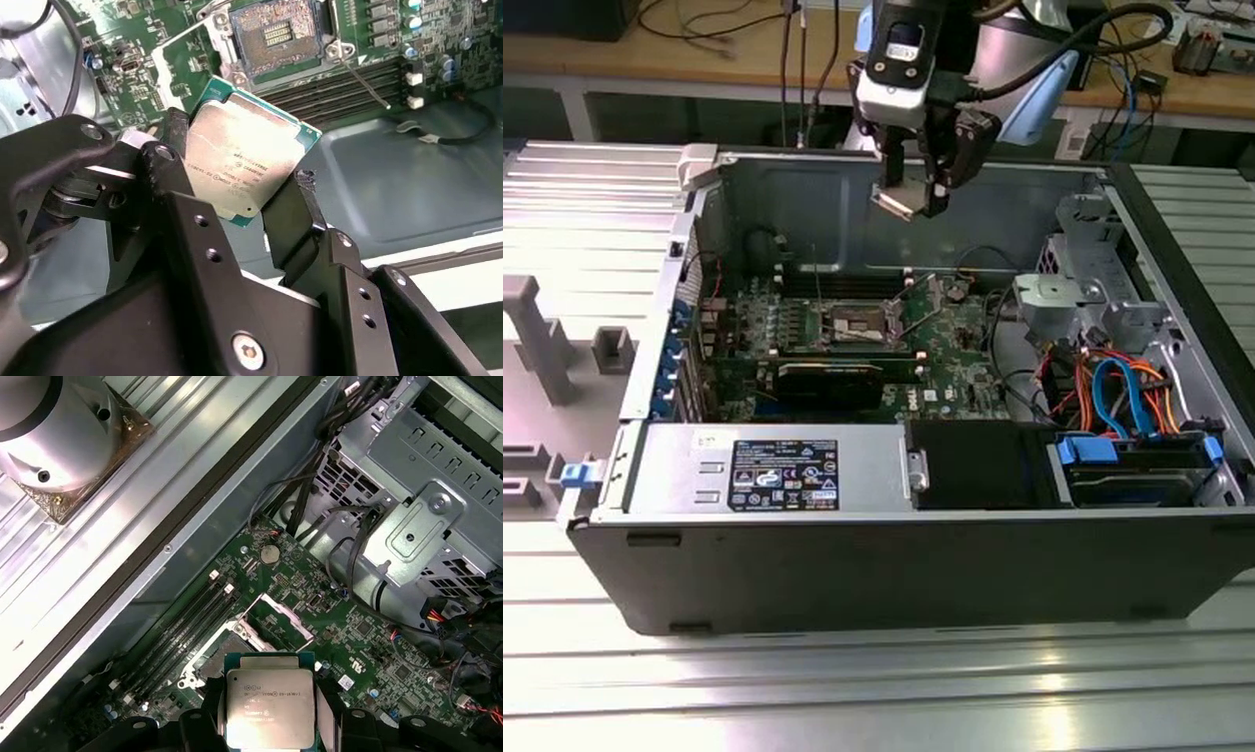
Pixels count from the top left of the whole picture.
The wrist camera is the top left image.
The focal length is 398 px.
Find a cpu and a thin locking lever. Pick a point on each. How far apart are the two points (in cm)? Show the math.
Cpu: pixel (243, 164), depth ≈ 14.7 cm
Thin locking lever: pixel (373, 90), depth ≈ 30.6 cm
Gap across the image ≈ 13.2 cm
Depth gap = 30.6 - 14.7 = 15.9 cm
Total distance = sqrt(gap across the image^2 + depth gap^2) = sqrt(13.2^2 + 15.9^2) = 20.7 cm
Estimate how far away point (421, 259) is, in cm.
20.5
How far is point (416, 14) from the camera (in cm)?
27.4
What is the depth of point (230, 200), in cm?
15.6
